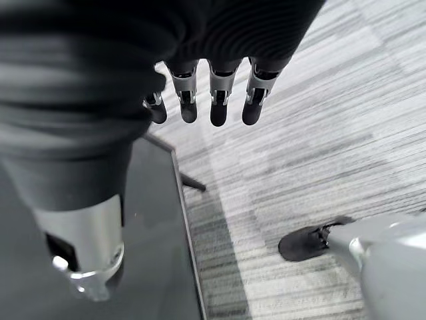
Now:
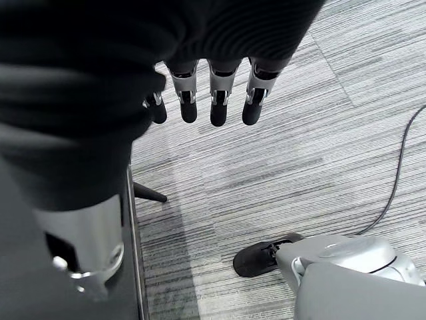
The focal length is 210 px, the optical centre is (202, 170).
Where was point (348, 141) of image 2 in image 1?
[401, 113]
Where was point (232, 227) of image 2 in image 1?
[275, 212]
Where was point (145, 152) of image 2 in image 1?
[181, 143]
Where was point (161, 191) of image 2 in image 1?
[200, 180]
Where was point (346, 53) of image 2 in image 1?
[393, 16]
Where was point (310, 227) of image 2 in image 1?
[361, 209]
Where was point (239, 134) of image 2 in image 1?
[276, 117]
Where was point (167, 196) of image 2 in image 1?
[206, 185]
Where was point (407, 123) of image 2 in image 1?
out of view
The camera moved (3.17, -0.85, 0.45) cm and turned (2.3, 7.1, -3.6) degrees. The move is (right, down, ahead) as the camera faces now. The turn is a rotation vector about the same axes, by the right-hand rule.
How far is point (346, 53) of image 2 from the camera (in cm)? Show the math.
In image 1: (393, 16)
Lens distortion: small
With the camera's turn undone = (393, 16) rotated by (-2.3, -7.1, 3.6) degrees = (354, 52)
Shift in x = 354 - 346 = 8 px, too small to triangulate
Estimated depth ≈ 60.3 cm
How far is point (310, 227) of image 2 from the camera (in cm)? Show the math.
In image 1: (361, 209)
Lens distortion: small
With the camera's turn undone = (361, 209) rotated by (-2.3, -7.1, 3.6) degrees = (322, 223)
Shift in x = 322 - 310 = 12 px
Pixels from centre = 322 - 202 = 120 px
Depth = (focal length · move right - pixels from centre · move ahead) / shift = (210 · 3.17 - 120 · 0.45) / 12 = (665.7 - 54) / 12 = 611.7 / 12 = 51.0 cm
